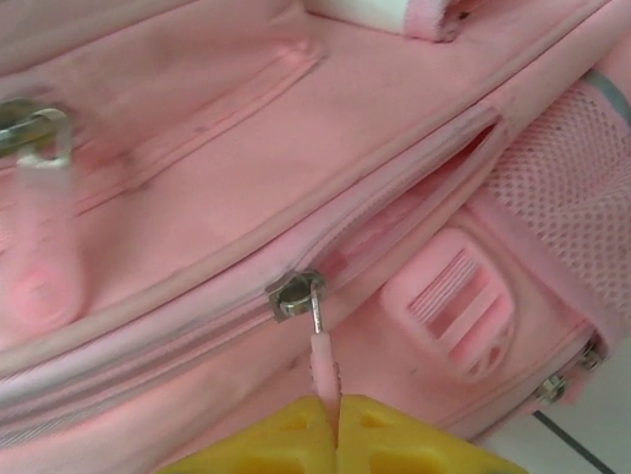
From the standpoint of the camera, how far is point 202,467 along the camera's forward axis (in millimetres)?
66

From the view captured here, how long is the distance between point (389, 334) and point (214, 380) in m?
0.05

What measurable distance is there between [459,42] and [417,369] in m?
0.10

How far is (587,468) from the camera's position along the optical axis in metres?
0.20

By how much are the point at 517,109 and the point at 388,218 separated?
56 mm

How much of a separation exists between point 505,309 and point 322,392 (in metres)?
0.07

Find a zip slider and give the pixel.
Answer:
[294,295]

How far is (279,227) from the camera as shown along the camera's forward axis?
109mm

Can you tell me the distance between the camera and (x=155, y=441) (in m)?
0.11

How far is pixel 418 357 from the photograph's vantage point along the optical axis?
0.13 meters

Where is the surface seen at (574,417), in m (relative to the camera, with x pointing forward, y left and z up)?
(0.214, -0.118, -0.082)

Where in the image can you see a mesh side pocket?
(572, 206)

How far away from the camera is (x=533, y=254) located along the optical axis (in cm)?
14.0

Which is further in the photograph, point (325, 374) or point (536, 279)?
point (536, 279)

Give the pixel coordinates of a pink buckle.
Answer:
[450, 304]

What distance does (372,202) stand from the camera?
115 mm

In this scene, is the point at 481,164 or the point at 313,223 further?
the point at 481,164

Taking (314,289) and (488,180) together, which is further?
(488,180)

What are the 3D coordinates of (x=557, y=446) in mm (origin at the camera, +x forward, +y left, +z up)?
(209, -107, -93)

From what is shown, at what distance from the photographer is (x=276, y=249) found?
0.349ft
